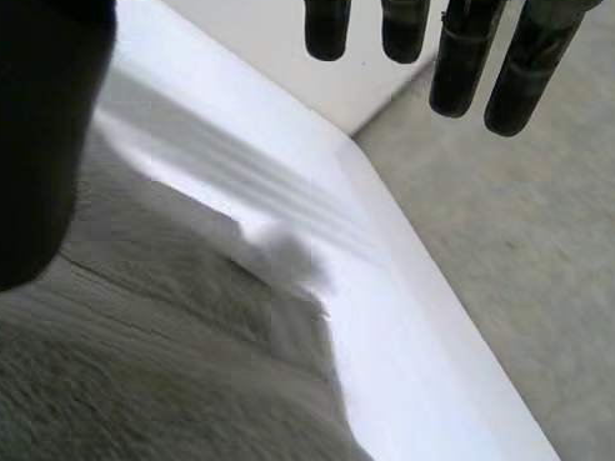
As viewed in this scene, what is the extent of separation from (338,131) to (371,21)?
187 mm

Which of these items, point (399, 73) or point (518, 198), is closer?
point (518, 198)

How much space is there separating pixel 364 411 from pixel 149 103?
0.928 ft

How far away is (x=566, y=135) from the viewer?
65.5 cm

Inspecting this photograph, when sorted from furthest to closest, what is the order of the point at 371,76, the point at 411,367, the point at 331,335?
the point at 371,76
the point at 411,367
the point at 331,335

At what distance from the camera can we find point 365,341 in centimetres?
38.4

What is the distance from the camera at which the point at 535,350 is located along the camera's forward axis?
1.957ft

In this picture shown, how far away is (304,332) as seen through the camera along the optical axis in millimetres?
330

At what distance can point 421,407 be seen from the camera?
1.229 feet

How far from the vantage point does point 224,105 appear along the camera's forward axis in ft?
1.701

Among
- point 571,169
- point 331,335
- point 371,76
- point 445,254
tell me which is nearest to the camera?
point 331,335

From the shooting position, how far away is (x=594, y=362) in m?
0.551

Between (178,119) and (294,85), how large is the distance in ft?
1.327

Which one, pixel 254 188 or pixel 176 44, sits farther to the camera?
pixel 176 44

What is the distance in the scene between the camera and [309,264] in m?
0.407

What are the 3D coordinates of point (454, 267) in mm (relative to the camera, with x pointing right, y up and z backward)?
(209, -54, -702)

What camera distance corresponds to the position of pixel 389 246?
60.8 centimetres

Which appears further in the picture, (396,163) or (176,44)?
(396,163)

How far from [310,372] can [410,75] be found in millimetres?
676

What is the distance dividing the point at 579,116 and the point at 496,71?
0.520ft

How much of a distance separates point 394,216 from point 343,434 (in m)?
0.478

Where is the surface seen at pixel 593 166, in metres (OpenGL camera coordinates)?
(0.361, 0.081, -0.620)

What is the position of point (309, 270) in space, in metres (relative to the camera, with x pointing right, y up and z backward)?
(0.001, -0.032, -0.400)
